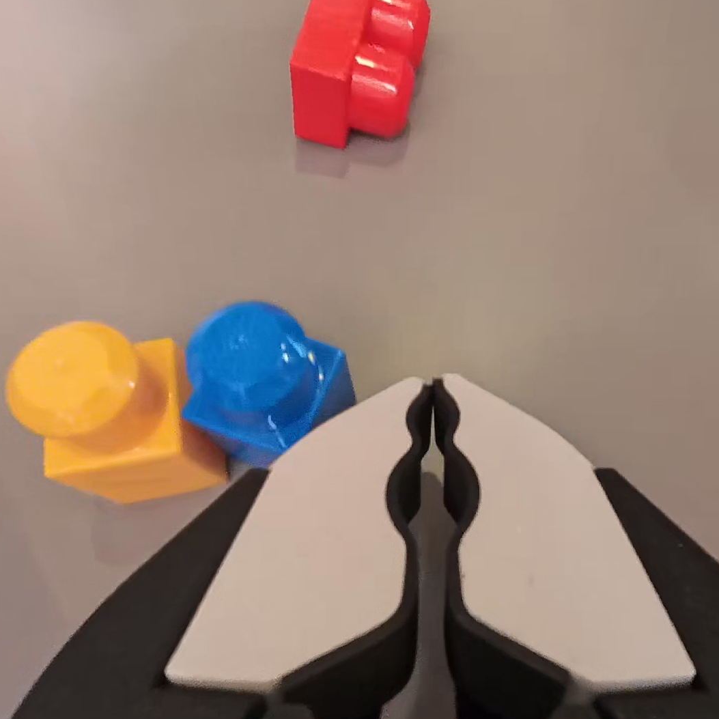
The yellow one-stud block @ (104,416) vs the red two-stud block @ (356,44), which is nearer the lens? -> the yellow one-stud block
The point at (644,289) farther than the blue one-stud block @ (266,391) by? -> about 6.5 cm
Which one is more distant from the lens: the point at (32,319) or the point at (474,447)? -> the point at (32,319)
Estimate the depth separation of the point at (683,213) relative to the point at (442,713). -> about 6.2 cm
Which one is less deep in the scene, the point at (7,654) or the point at (89,349)? -> the point at (89,349)
Straight-line distance, the yellow one-stud block @ (104,416) to the point at (7,654)? -> about 8.7 cm
